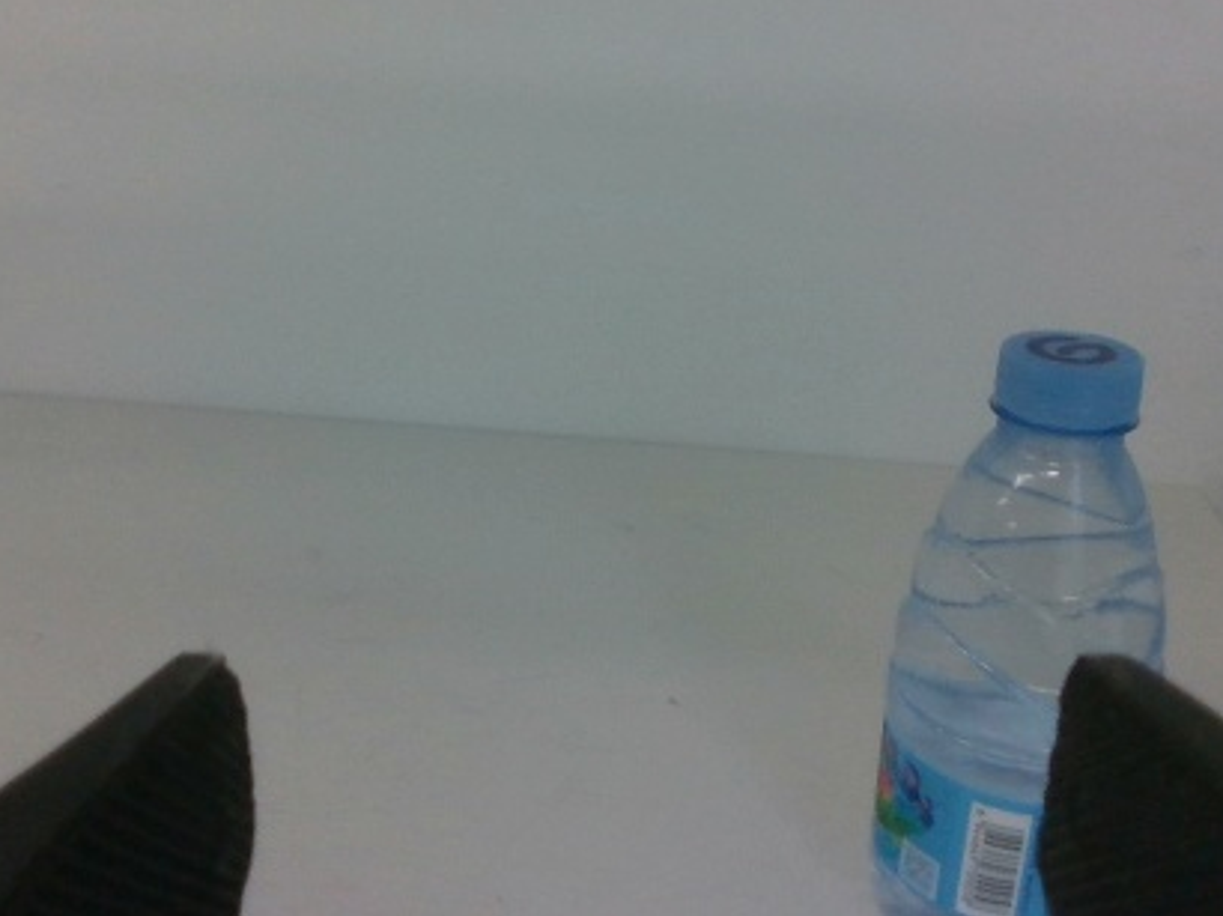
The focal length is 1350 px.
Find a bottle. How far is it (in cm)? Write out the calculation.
Pixel: (1036, 592)
Edges: (898, 615), (1162, 643)
Span in the image = √((1162 - 898)² + (643 - 615)²) = 265 px
Physical span ≈ 6.1 cm
Distance from the camera = focal length · physical span / span in the image = 1350 · 6.1 / 265 = 31.1 cm
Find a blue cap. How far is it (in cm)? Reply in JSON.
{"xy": [1069, 386], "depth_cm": 30.1}
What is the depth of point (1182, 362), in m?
0.621
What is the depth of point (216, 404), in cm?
69.4
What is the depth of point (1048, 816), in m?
0.118
